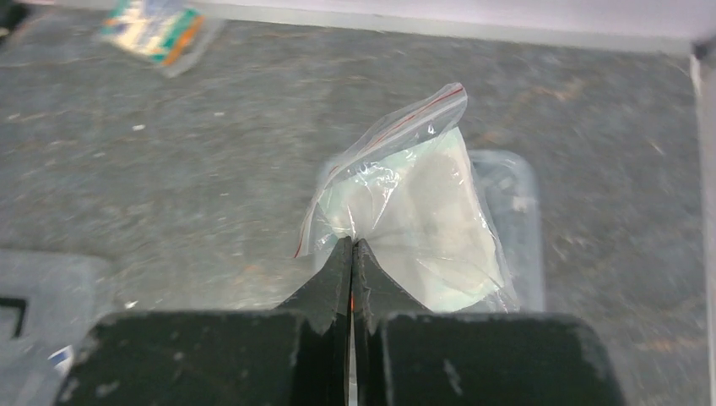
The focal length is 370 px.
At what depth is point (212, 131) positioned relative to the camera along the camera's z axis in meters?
0.423

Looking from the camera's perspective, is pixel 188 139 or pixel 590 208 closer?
pixel 590 208

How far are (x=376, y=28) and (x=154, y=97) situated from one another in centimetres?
28.0

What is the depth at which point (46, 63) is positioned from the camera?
44.8cm

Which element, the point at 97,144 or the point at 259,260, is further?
the point at 97,144

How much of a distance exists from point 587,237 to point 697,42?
0.899 ft

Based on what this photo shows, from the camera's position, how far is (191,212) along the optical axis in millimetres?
408

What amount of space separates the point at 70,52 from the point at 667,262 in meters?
0.728

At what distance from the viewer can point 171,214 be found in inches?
16.10

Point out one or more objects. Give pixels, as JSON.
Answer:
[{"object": "clear zip-top plastic bag", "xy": [405, 203]}]

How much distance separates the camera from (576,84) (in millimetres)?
414

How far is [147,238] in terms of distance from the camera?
1.331 ft

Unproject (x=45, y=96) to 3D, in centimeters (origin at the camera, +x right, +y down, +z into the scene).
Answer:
(-37.9, -13.1, 44.1)

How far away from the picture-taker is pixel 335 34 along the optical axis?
17.22 inches

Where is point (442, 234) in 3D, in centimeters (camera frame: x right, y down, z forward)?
(4.1, 1.4, 17.4)

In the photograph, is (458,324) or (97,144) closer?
(458,324)

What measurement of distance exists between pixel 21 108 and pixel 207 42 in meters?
0.239

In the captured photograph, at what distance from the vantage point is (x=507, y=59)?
0.423m
